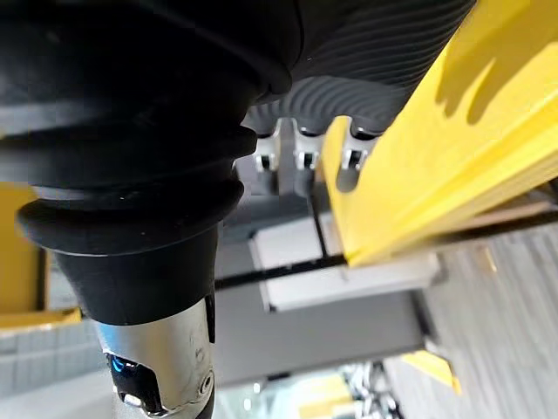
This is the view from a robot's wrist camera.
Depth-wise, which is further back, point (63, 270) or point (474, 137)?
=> Point (474, 137)
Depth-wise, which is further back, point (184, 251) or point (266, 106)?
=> Point (266, 106)
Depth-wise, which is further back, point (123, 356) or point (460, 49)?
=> Point (460, 49)
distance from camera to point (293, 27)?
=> 0.052 m
